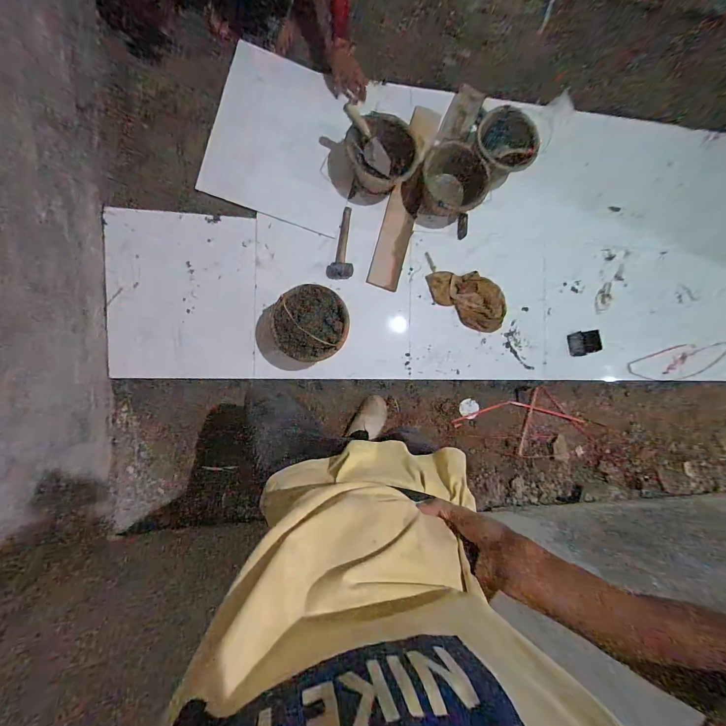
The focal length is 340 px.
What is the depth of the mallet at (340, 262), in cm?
126.8
